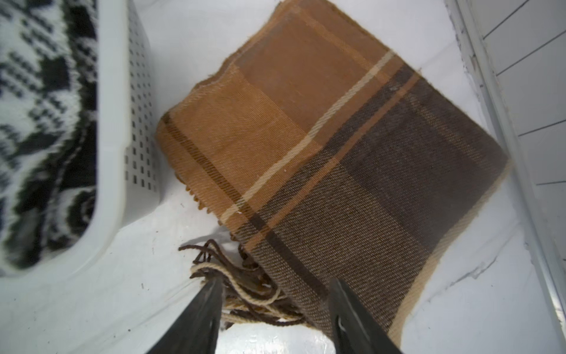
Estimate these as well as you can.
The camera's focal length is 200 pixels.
### Depth estimate for pixel column 248, row 65, please.
~0.201 m

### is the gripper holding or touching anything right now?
it doesn't look like it's holding anything, its fingers are open near the fringed end of the cloth.

### Estimate the distance from the camera to the folded brown plaid scarf located at column 336, row 138.
~0.180 m

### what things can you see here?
a folded brown plaid cloth with fringe, a white basket with black and white fabric in it, a white surface and two dark gripper fingers.

### Would you say pixel column 483, row 279 sits under 0.3 m away from the camera?
yes

### From the camera's point of view, is pixel column 58, row 148 or pixel column 438, row 277 farther away?
pixel column 438, row 277

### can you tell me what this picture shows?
it's a view looking down past a gripper's dark fingers at a folded brown checked cloth with tassels on a white surface, next to a white basket with black and white fabric inside.

